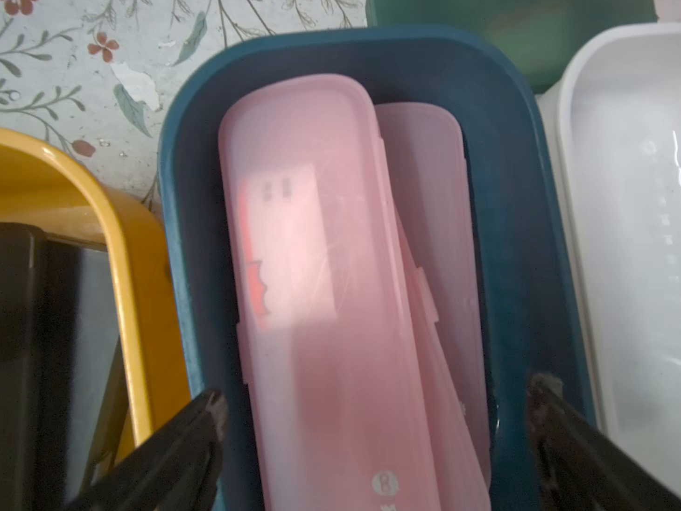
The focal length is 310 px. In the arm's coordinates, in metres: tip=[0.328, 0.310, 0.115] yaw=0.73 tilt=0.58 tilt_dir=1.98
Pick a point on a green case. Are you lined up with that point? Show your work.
Green case: at (537, 9)
Going straight down, the gripper lands at: (360, 365)
Offset right in the image ~ 0.124 m
Offset up in the image ~ 0.197 m
Image right, in the arm's axes = (cos(yaw), sin(yaw)) = (cos(0.73), sin(0.73)) = (0.745, 0.667)
Image up, in the arm's axes = (-sin(yaw), cos(yaw)) = (-0.667, 0.745)
Move = offset right * image right + offset up * image up = 0.124 * (0.745, 0.667) + 0.197 * (-0.667, 0.745) = (-0.039, 0.229) m
Goal = tip + move = (0.328, 0.310) + (-0.039, 0.229) = (0.289, 0.539) m
Distance to move = sqrt((-0.039)**2 + 0.229**2) = 0.232 m
Lined up (within 0.02 m)? 0.232 >= 0.02, so no
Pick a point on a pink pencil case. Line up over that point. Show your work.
Pink pencil case: at (326, 336)
Going straight down, the gripper lands at: (360, 365)
Offset right in the image ~ -0.015 m
Offset up in the image ~ 0.011 m
Image right, in the arm's axes = (cos(yaw), sin(yaw)) = (cos(0.73), sin(0.73)) = (0.745, 0.667)
Image up, in the arm's axes = (-sin(yaw), cos(yaw)) = (-0.667, 0.745)
Move = offset right * image right + offset up * image up = -0.015 * (0.745, 0.667) + 0.011 * (-0.667, 0.745) = (-0.019, -0.002) m
Goal = tip + move = (0.328, 0.310) + (-0.019, -0.002) = (0.309, 0.308) m
Distance to move = sqrt((-0.019)**2 + (-0.002)**2) = 0.019 m
Lined up to begin with (within 0.02 m)? 0.019 < 0.02, so yes
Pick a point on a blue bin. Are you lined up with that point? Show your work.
Blue bin: at (438, 66)
Going straight down, the gripper lands at: (360, 365)
Offset right in the image ~ 0.038 m
Offset up in the image ~ 0.131 m
Image right, in the arm's axes = (cos(yaw), sin(yaw)) = (cos(0.73), sin(0.73)) = (0.745, 0.667)
Image up, in the arm's axes = (-sin(yaw), cos(yaw)) = (-0.667, 0.745)
Move = offset right * image right + offset up * image up = 0.038 * (0.745, 0.667) + 0.131 * (-0.667, 0.745) = (-0.059, 0.123) m
Goal = tip + move = (0.328, 0.310) + (-0.059, 0.123) = (0.269, 0.433) m
Distance to move = sqrt((-0.059)**2 + 0.123**2) = 0.136 m
Lined up (within 0.02 m)? 0.136 >= 0.02, so no
